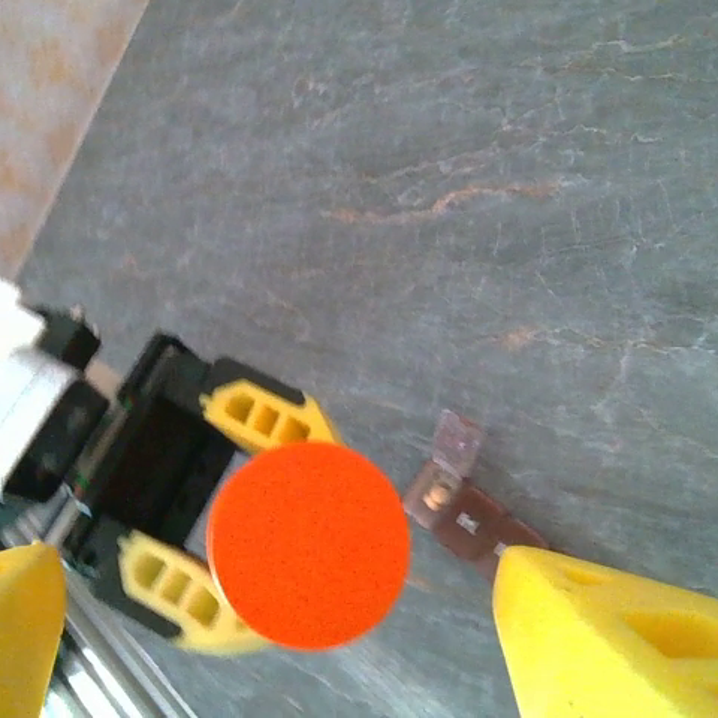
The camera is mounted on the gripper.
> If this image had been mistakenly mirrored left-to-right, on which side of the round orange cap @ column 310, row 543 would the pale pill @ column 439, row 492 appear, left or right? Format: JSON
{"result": "left"}
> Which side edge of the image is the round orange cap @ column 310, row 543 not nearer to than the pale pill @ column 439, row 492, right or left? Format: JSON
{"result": "right"}
